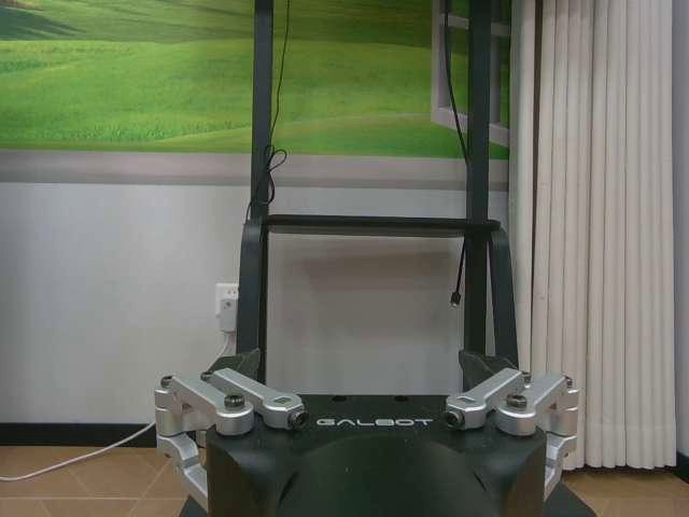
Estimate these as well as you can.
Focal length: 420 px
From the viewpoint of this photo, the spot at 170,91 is 1.10 meters away.
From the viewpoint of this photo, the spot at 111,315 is 1.10 meters away.
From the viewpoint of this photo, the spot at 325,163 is 1.11 meters away.
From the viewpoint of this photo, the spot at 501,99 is 1.12 meters away.
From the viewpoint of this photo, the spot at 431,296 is 1.13 meters away.
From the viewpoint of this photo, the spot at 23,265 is 1.09 meters away.
